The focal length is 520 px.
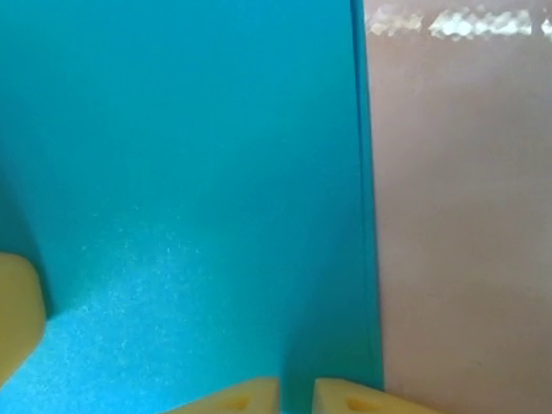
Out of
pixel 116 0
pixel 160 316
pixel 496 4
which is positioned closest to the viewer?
pixel 496 4

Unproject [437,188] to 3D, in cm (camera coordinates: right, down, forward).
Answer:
(2.2, -0.3, 6.9)

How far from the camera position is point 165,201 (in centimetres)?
9.3

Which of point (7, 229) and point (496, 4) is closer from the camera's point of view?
point (496, 4)

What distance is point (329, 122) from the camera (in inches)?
2.91

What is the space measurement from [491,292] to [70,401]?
0.102 meters

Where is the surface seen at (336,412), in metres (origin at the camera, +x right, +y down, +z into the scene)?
(0.009, 0.030, 0.075)

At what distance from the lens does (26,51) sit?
0.305 ft

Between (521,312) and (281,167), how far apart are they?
4.0 cm

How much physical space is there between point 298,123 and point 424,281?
0.097 feet

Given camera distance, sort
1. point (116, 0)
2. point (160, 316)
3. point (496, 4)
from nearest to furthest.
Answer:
point (496, 4), point (116, 0), point (160, 316)

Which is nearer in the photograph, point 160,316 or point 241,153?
point 241,153

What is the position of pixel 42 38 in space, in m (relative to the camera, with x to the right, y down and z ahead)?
(-0.040, -0.029, 0.091)

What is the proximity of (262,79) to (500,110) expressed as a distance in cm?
3.3

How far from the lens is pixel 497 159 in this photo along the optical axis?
0.063m

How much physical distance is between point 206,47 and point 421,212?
4.0 centimetres

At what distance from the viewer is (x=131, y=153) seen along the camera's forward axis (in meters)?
0.092

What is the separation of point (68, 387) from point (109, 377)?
0.047 ft

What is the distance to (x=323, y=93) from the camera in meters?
0.072

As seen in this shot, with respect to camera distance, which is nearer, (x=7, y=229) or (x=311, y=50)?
(x=311, y=50)

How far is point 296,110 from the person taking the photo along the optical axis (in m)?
0.075

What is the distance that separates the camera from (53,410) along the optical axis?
0.129 meters

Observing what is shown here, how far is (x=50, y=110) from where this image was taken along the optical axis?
9.6 cm
